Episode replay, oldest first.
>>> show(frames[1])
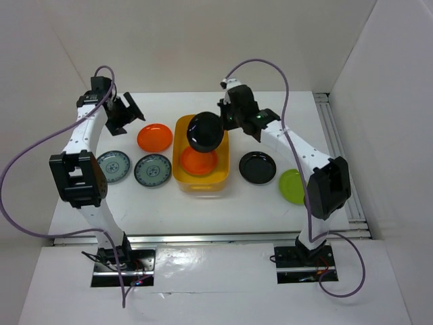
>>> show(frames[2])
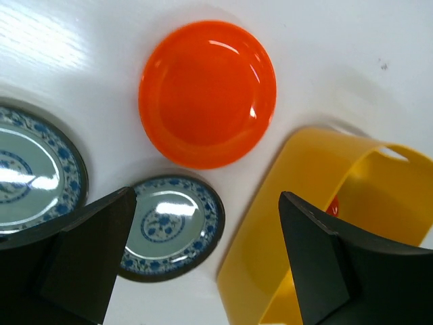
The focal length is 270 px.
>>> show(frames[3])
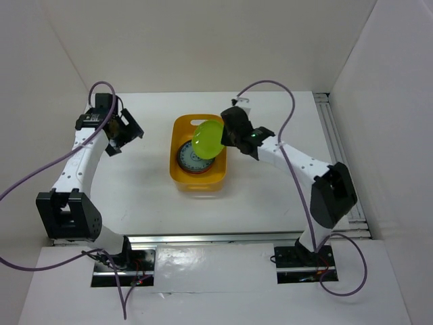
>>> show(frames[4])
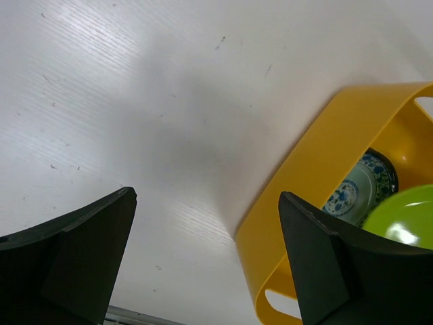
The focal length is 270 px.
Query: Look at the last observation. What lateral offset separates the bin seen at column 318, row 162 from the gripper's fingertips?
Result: right by 11.4 cm
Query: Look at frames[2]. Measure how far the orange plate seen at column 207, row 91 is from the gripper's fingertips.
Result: 16.0 cm
